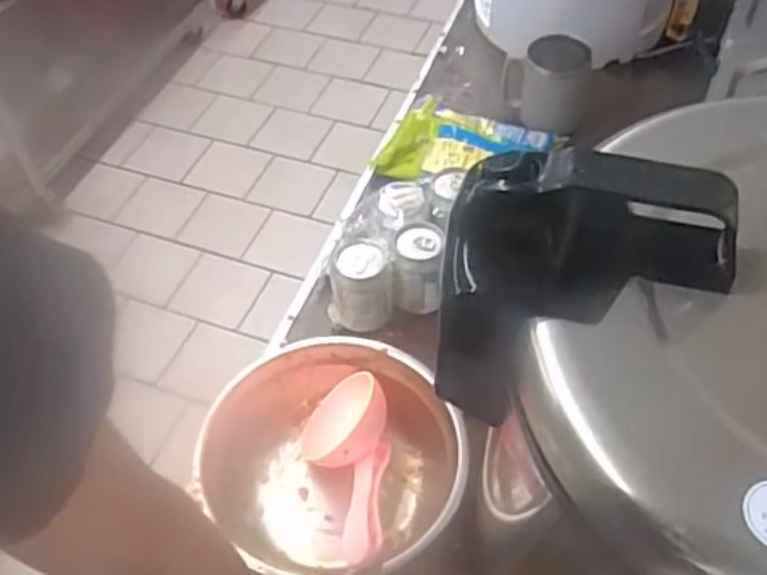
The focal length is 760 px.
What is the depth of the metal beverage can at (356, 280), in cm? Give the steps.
Endpoints: (361, 238), (361, 333)
True span ~ 9.8 cm
Span in the image = 333 - 238 = 95 px
Distance from the camera = focal length * true span / span in the image = 760 * 9.8 / 95 = 78.4 cm
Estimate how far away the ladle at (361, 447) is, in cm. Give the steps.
Endpoints: (338, 382), (357, 563)
True span ~ 16.1 cm
Span in the image = sqrt((357 - 338)**2 + (563 - 382)**2) = 182 px
Distance from the camera = focal length * true span / span in the image = 760 * 16.1 / 182 = 67.2 cm
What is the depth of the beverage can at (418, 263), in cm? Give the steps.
Endpoints: (419, 222), (416, 314)
True span ~ 9.8 cm
Span in the image = sqrt((419 - 416)**2 + (314 - 222)**2) = 92 px
Distance from the camera = focal length * true span / span in the image = 760 * 9.8 / 92 = 81.0 cm
